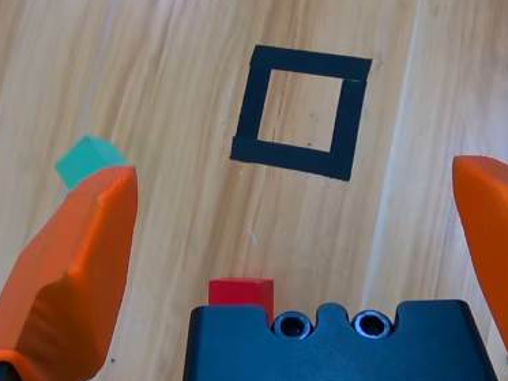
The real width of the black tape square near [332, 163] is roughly ten centimetres.
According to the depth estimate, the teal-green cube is forty-five centimetres from the camera.
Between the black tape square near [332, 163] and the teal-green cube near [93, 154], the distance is twenty centimetres.
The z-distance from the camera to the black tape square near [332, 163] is forty-three centimetres.
